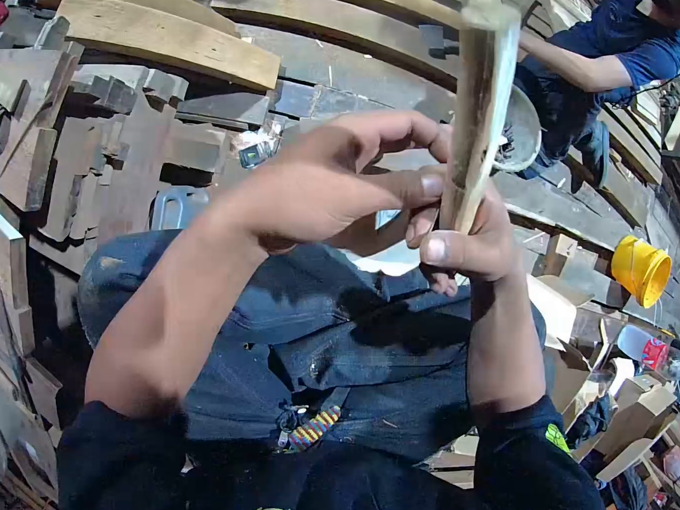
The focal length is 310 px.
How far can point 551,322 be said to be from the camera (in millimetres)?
578

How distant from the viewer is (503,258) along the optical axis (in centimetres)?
18.6

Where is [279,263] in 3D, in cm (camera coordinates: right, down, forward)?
(-6.6, 0.9, 33.4)

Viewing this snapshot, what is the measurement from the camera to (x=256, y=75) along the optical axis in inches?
28.31

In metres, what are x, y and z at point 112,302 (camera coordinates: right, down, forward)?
(-0.194, 0.041, 0.207)

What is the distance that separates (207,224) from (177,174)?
654 mm

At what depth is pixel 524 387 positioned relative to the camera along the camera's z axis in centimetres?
25.1

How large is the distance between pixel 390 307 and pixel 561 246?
3.213 ft

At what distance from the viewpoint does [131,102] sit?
1.354ft

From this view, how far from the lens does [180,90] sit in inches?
22.89

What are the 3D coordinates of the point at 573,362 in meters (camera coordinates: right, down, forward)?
(0.549, 0.245, 0.528)

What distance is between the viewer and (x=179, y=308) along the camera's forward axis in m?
0.175

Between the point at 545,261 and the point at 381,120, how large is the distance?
3.754 ft

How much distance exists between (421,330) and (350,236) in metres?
0.225

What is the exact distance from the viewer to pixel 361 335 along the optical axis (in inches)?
15.65

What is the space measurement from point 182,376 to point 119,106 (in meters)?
0.471

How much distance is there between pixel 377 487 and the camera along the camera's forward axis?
0.369 m

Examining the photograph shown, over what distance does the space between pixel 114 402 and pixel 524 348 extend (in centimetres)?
35.8
